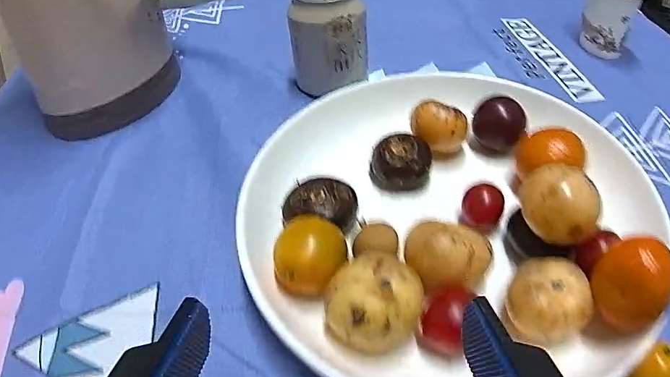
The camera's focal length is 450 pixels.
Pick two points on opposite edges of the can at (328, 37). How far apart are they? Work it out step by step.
Real size: about 6.1 cm
Endpoints: (292, 42), (366, 33)
Size in pixels = sqrt((366 - 292)^2 + (42 - 33)^2) = 75 px
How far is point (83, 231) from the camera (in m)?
0.286
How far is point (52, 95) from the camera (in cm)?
34.3
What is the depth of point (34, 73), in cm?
33.1
